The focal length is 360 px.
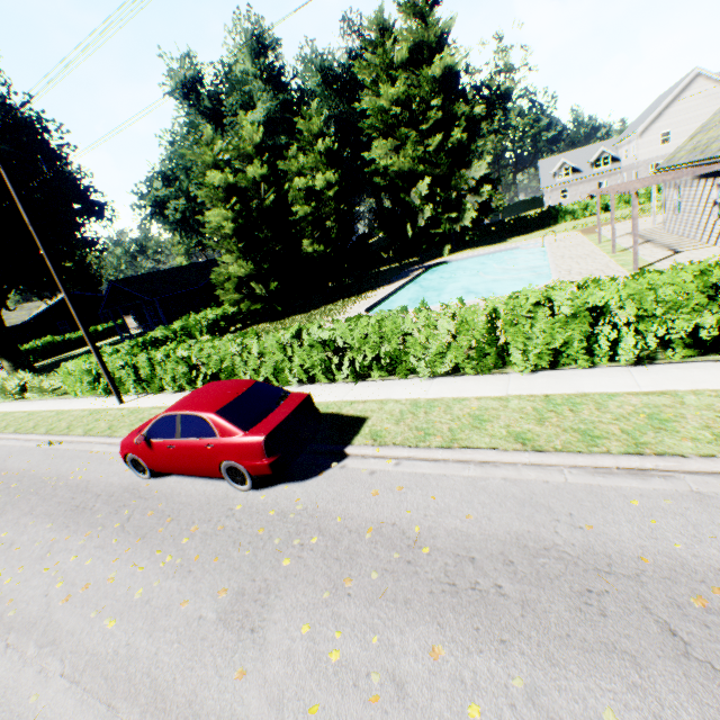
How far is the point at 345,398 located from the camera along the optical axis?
935 cm

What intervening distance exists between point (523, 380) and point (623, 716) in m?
5.85

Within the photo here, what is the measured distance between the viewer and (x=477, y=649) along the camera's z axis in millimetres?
3361

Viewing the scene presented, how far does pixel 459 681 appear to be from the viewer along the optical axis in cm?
317

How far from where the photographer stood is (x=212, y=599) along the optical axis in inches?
182

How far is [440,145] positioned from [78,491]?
3983 cm

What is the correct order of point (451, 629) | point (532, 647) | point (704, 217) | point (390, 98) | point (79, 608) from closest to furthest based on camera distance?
1. point (532, 647)
2. point (451, 629)
3. point (79, 608)
4. point (704, 217)
5. point (390, 98)

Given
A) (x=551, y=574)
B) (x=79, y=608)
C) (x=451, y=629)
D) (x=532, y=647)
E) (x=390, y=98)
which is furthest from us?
(x=390, y=98)

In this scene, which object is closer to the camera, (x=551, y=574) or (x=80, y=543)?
(x=551, y=574)

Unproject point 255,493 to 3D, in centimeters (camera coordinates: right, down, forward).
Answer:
(-190, 244, 659)

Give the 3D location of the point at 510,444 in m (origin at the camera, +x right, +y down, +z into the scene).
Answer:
(2.47, 1.39, 5.91)

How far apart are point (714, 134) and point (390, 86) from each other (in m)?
28.8

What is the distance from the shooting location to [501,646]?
3.34 meters

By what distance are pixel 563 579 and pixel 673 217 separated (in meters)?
23.5

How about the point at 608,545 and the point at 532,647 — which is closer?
the point at 532,647

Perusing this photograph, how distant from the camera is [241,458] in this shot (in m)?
6.34

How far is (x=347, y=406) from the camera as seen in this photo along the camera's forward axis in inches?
349

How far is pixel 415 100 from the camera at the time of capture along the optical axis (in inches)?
1346

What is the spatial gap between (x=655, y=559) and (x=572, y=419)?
8.85 ft

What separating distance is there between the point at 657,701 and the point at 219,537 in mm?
5379

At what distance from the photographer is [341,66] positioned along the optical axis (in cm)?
5475

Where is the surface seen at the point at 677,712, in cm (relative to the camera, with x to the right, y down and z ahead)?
(235, 261, 266)

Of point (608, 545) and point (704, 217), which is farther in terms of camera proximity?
point (704, 217)
